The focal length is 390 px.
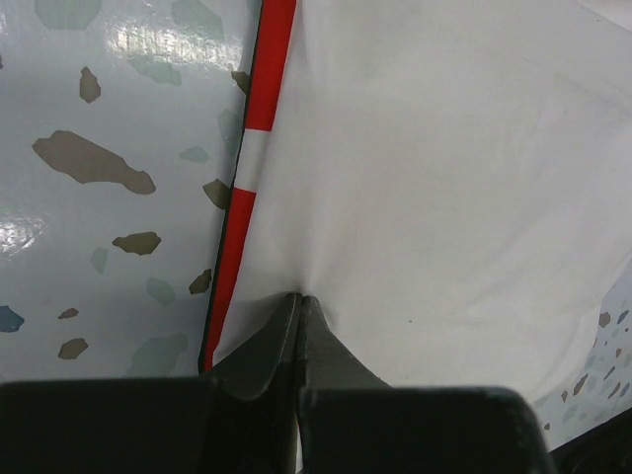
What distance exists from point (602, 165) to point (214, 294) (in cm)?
21.5

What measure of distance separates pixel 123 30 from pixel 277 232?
0.243 ft

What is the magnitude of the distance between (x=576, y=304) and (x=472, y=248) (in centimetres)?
10.7

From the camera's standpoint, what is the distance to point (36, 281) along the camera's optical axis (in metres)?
0.111

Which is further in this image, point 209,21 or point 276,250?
point 276,250

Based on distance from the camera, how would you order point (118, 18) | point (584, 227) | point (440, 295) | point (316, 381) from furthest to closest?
point (584, 227), point (440, 295), point (118, 18), point (316, 381)

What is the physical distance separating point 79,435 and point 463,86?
16.7 centimetres

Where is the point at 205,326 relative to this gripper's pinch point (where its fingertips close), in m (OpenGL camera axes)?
(-0.034, -0.007, 0.008)

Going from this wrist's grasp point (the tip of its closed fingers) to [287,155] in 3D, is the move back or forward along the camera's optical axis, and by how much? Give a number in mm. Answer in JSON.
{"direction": "back", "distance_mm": 18}

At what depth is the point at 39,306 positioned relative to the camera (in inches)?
4.45

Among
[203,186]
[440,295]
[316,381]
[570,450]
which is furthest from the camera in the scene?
[570,450]

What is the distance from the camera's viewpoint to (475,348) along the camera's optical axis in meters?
0.213

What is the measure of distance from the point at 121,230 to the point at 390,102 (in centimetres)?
10.3

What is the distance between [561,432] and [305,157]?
0.338 m

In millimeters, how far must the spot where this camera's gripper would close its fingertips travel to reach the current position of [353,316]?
30

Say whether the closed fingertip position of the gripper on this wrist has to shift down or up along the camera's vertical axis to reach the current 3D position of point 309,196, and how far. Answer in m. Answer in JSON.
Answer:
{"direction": "up", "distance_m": 0.040}

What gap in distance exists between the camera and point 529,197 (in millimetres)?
193

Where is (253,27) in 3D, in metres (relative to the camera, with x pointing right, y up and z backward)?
(-0.021, 0.066, -0.118)

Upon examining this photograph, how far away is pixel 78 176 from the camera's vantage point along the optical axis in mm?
108

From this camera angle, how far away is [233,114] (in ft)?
0.403

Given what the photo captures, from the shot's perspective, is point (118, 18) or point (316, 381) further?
point (118, 18)

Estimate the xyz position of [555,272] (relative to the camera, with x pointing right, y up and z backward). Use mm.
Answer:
(135, -18, -222)

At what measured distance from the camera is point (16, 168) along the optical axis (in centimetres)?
10.1

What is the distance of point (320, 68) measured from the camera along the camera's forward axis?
0.416ft

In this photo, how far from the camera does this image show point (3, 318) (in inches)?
4.32

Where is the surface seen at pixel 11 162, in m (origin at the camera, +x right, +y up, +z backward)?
(-0.082, 0.020, -0.100)
